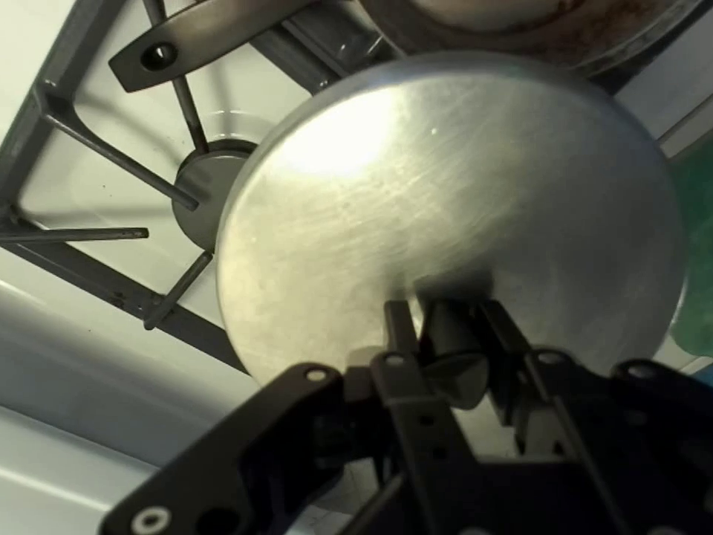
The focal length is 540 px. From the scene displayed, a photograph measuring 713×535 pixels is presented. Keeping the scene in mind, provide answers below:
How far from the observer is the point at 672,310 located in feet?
0.569

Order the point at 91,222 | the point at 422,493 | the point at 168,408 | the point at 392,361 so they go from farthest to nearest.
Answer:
1. the point at 168,408
2. the point at 91,222
3. the point at 392,361
4. the point at 422,493

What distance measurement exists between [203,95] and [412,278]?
0.226 metres

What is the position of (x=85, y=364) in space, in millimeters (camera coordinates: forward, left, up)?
(429, 216, -77)

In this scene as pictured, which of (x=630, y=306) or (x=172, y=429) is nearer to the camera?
(x=630, y=306)

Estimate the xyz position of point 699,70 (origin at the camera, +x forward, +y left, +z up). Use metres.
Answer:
(0.319, -0.198, 0.114)

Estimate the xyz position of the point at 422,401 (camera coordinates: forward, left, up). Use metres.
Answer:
(0.104, -0.013, -0.026)

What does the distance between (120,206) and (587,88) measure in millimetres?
316

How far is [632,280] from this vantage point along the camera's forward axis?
16.8 centimetres

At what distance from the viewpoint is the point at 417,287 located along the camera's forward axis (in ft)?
0.554

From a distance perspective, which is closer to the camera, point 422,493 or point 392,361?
point 422,493

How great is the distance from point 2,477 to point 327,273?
0.769 ft

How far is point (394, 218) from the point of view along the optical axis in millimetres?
157

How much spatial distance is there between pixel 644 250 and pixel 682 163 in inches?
9.02

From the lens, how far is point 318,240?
0.526ft

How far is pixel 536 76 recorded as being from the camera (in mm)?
138

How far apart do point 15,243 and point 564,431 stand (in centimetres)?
37.3

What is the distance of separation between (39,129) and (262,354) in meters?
0.239

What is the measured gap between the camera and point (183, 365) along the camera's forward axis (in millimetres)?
438

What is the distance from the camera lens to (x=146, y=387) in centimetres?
44.7

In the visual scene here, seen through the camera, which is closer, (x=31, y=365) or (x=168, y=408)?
(x=31, y=365)

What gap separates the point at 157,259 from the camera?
15.49 inches

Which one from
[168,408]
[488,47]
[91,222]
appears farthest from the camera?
[168,408]
